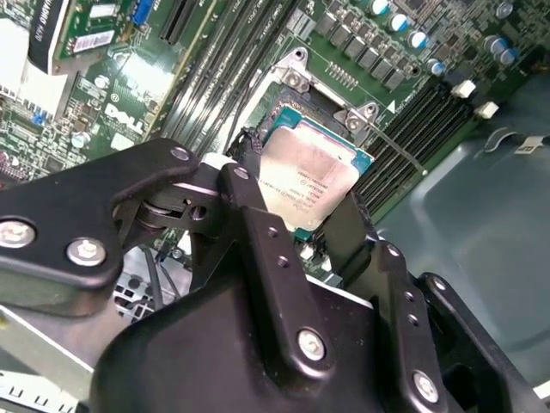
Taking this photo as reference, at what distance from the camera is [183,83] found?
0.677ft

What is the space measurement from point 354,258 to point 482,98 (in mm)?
136

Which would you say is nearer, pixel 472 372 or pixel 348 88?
pixel 472 372

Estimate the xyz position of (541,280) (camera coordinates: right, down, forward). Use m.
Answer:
(0.113, 0.033, 0.142)

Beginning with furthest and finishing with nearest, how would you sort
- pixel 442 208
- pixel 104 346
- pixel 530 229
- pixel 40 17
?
pixel 442 208 > pixel 530 229 > pixel 40 17 > pixel 104 346

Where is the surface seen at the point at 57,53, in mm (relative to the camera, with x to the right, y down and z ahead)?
(-89, -62, 138)

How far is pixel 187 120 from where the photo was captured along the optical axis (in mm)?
221

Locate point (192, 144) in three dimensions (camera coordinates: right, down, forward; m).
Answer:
(-0.055, -0.040, 0.230)

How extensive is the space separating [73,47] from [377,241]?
0.487 feet

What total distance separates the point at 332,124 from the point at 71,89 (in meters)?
0.169

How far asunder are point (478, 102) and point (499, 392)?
16.4 centimetres

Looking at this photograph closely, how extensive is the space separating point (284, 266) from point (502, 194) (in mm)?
159

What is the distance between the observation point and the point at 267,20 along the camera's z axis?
7.48 inches

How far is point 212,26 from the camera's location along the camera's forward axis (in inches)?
7.55

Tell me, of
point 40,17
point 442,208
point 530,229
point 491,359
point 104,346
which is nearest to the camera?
point 104,346

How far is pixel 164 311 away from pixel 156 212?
46 millimetres

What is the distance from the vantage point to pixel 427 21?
7.39 inches

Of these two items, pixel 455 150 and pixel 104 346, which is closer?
pixel 104 346

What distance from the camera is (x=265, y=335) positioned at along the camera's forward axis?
0.065m

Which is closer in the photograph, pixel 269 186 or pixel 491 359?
pixel 491 359

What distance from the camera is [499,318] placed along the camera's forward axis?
0.487 feet

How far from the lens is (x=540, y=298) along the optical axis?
0.139 metres

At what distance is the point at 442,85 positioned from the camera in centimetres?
19.1
